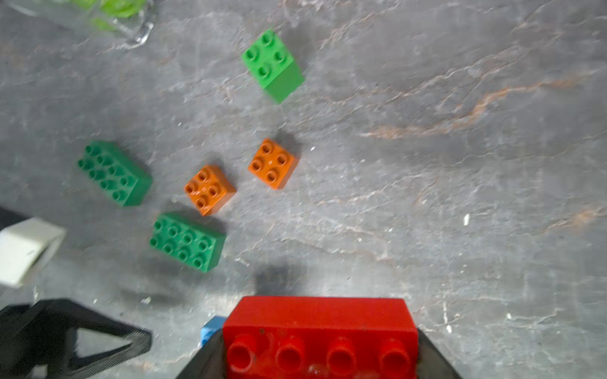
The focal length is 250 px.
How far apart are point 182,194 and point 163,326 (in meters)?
0.132

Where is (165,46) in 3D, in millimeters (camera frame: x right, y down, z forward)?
(-136, -132, 264)

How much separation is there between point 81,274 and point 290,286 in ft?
0.782

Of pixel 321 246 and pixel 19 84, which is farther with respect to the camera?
pixel 19 84

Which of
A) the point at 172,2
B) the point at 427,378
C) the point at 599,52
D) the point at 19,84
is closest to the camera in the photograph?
the point at 427,378

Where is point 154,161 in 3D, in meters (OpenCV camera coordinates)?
(-0.151, -0.026, 0.270)

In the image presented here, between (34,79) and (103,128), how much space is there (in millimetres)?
103

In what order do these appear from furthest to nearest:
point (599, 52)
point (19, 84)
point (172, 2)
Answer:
1. point (19, 84)
2. point (172, 2)
3. point (599, 52)

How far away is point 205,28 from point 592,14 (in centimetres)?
32.4

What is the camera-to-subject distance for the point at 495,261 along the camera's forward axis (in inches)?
7.91

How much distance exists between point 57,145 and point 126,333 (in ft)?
0.697

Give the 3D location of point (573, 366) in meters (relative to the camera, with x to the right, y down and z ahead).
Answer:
(0.219, 0.134, 0.189)

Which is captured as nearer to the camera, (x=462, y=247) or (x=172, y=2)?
(x=462, y=247)

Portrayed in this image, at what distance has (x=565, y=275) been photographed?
0.190m

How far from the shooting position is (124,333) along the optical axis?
22.1 cm

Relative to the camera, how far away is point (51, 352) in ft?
0.681

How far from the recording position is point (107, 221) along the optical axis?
28.4cm

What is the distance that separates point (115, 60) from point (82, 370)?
27.0 cm

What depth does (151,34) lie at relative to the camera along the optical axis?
0.268 m

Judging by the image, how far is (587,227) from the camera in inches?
7.33

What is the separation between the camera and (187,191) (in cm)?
23.6

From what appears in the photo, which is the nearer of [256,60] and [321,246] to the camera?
[256,60]

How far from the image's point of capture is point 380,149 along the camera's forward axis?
221mm
